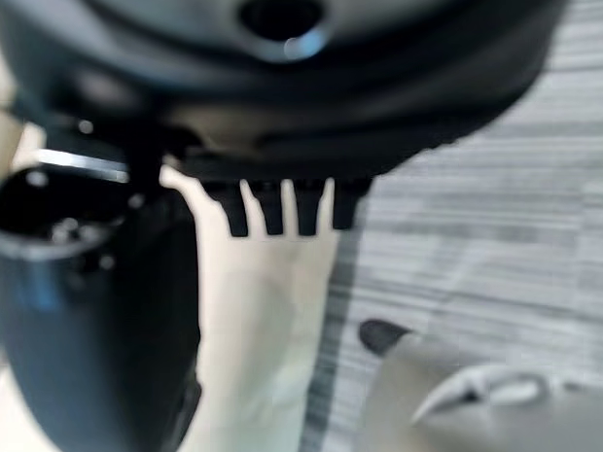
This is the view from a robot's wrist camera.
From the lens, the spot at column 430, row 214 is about 63.5 cm away.
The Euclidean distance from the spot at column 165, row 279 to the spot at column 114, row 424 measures 3.3 cm.
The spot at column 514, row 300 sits 54.4 cm from the camera.
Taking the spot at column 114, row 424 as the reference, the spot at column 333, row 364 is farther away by 48.7 cm.
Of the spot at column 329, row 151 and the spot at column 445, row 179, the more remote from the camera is the spot at column 445, row 179.
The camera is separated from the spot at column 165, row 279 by 6.0 cm.
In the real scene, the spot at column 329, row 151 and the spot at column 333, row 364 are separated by 56.1 cm, point to point.
